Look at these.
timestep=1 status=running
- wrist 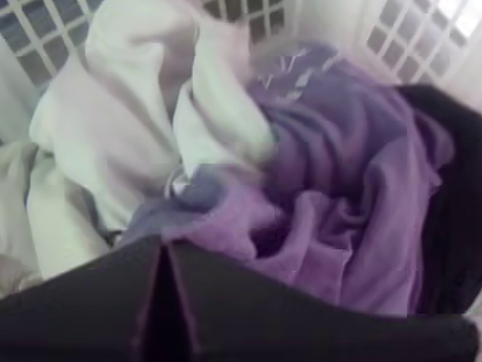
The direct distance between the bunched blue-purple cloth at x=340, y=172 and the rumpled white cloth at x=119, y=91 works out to 14.9 cm.
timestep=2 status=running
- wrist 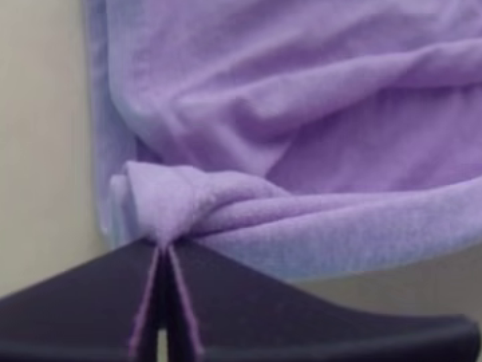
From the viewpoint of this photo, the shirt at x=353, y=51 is 27.0 cm away.
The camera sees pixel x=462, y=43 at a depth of 30.0 cm.
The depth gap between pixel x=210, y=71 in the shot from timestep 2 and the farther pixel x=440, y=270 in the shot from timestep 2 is 5.2 cm.
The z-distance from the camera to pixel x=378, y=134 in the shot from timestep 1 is 25.5 cm.
